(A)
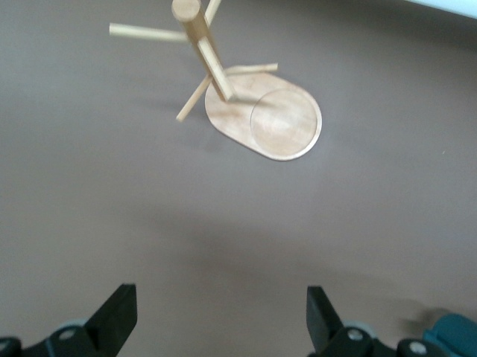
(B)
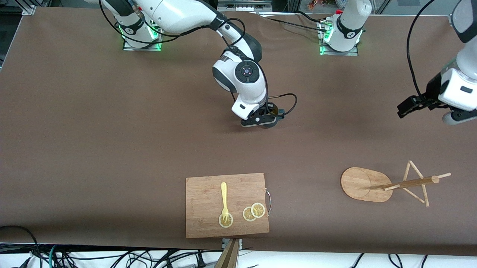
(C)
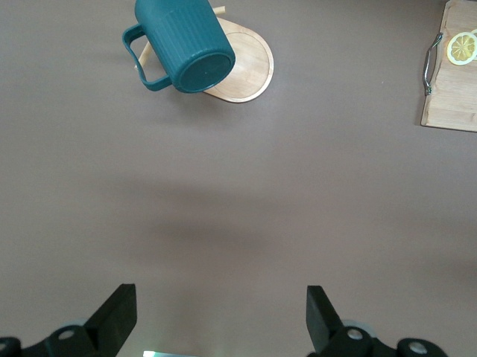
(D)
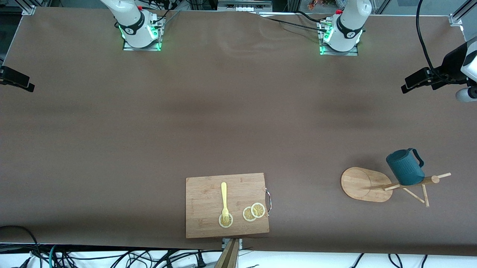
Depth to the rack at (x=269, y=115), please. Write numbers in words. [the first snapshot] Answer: twenty-one inches
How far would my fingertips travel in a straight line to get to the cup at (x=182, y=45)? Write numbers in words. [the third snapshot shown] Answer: nine inches
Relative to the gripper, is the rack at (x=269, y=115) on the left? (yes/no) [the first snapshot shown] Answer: no
